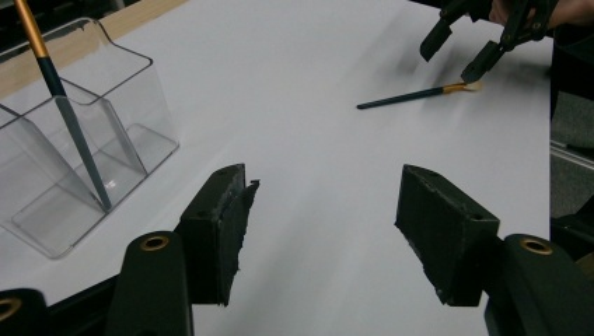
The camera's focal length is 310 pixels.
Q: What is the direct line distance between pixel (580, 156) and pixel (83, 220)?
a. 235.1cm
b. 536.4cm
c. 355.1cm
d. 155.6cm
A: d
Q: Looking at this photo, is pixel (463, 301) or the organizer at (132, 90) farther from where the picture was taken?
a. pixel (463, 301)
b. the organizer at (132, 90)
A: b
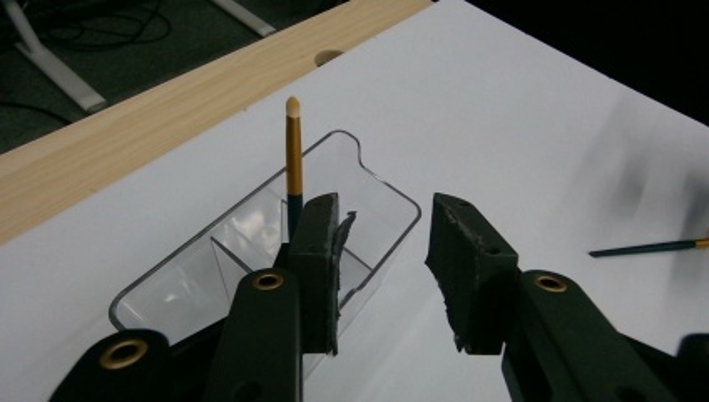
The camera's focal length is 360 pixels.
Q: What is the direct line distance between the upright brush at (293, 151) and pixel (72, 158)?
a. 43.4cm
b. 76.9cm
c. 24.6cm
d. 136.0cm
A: c
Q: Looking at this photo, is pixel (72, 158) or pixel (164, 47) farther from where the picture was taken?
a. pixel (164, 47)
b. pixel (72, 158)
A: a
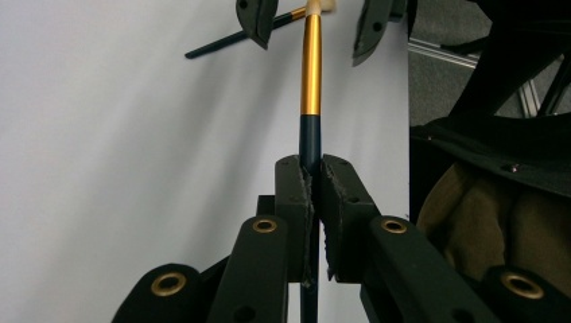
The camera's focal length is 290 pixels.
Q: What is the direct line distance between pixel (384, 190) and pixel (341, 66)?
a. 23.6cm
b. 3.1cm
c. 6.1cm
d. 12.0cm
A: d
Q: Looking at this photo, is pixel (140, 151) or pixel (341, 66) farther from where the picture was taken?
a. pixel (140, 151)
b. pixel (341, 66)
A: b
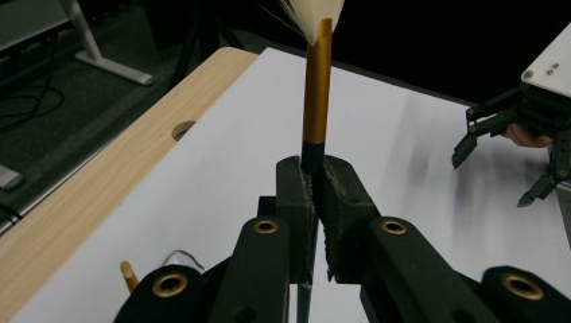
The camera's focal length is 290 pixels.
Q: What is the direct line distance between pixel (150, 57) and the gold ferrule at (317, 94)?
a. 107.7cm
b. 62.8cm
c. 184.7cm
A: c
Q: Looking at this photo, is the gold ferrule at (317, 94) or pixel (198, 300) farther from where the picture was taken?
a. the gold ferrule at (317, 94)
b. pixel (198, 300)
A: a
